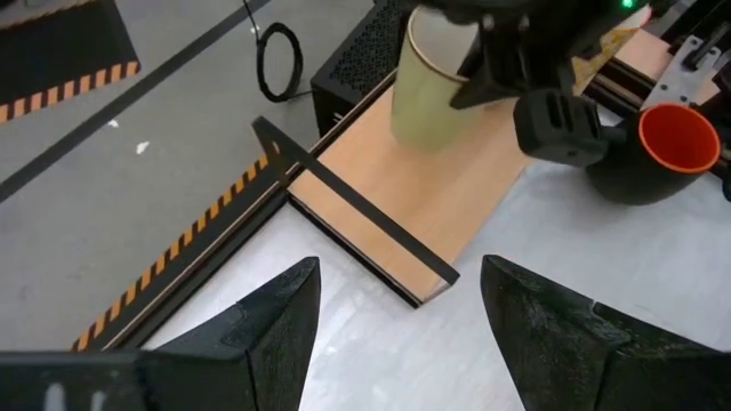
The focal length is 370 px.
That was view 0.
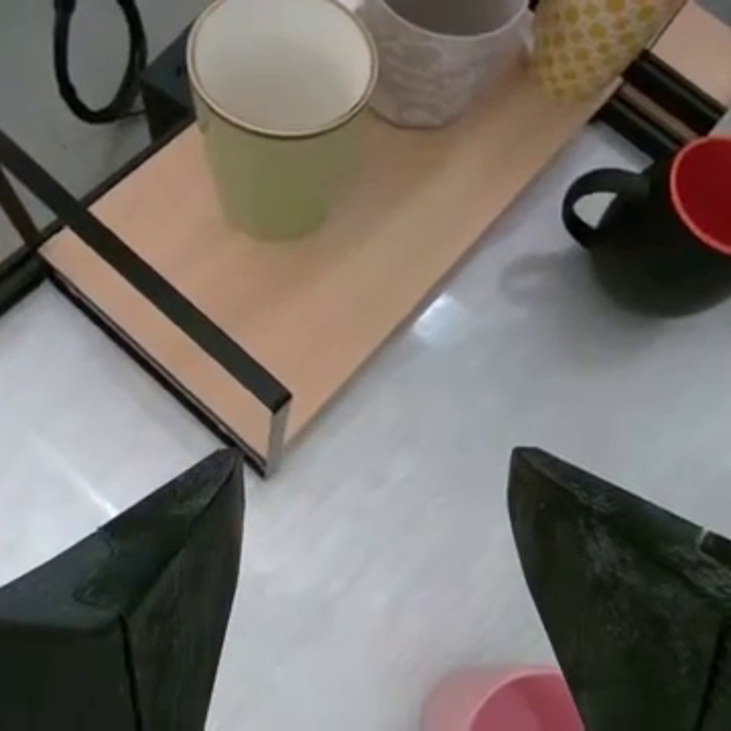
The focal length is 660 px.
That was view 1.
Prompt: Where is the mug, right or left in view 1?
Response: Right

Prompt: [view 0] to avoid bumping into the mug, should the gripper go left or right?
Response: Left

